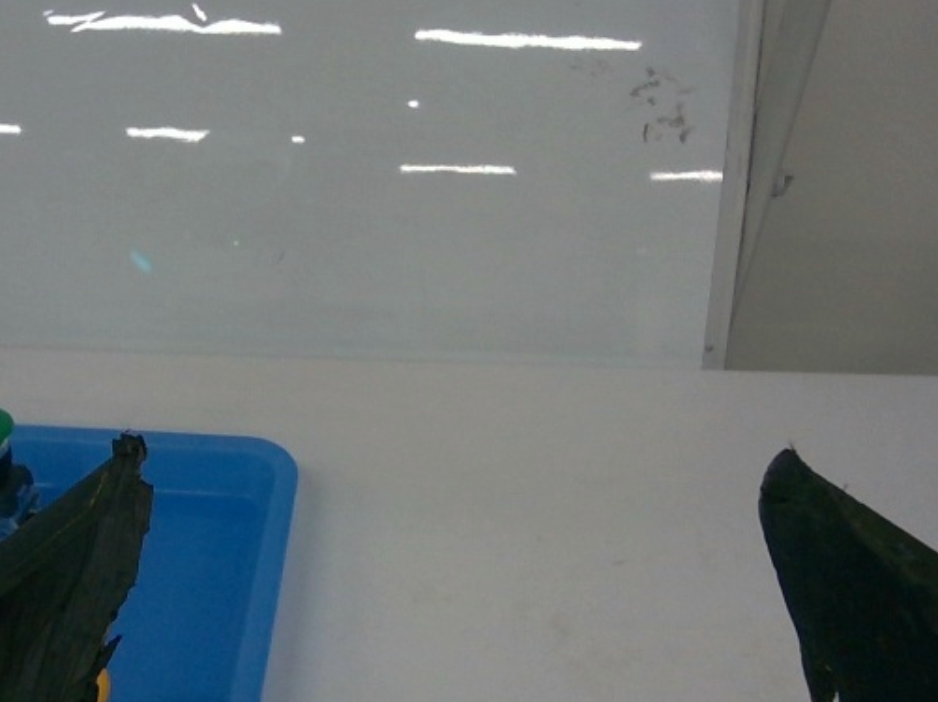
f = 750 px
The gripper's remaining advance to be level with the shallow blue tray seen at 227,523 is 0.245 metres.
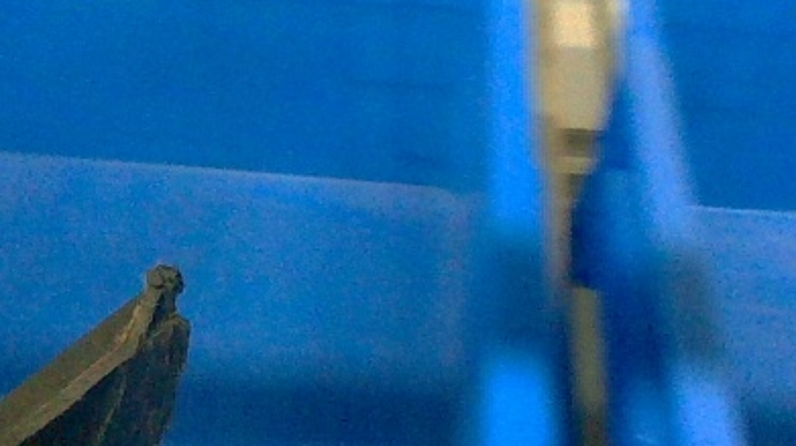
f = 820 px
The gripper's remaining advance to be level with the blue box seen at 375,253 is 0.263 metres.
